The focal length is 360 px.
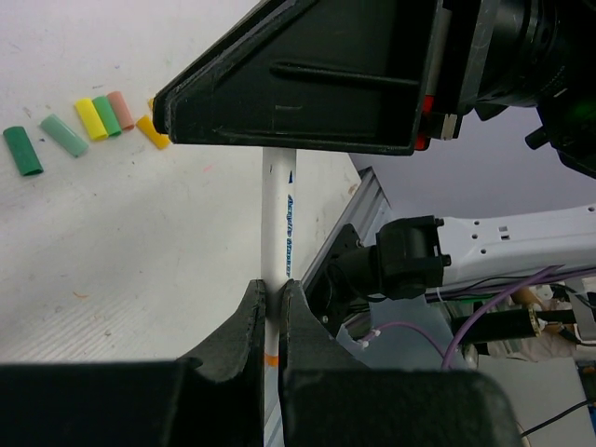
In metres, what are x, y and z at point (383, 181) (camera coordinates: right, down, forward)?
(0.161, -0.092, 0.738)

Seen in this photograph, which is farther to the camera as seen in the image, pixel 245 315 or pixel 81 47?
pixel 81 47

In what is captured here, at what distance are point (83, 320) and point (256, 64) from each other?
0.714 feet

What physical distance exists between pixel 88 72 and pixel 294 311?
29.3cm

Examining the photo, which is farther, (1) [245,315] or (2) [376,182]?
(2) [376,182]

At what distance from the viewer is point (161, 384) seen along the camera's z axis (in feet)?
0.11

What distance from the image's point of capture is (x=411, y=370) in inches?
1.34

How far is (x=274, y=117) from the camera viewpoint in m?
0.11

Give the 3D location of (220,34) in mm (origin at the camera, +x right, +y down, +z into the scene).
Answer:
(-105, -239, 450)

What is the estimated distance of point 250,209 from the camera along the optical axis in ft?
1.33

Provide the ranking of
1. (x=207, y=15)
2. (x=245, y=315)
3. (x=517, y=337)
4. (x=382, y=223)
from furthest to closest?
(x=517, y=337)
(x=382, y=223)
(x=207, y=15)
(x=245, y=315)

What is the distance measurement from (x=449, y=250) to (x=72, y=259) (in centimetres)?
34.9

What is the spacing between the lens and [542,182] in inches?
24.57

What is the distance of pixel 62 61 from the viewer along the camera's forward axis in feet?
0.90

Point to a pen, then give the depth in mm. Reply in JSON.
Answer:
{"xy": [281, 224], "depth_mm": 129}

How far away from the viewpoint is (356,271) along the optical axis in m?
0.45

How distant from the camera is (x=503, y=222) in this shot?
0.40 m

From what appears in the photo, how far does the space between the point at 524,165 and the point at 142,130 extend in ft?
1.98
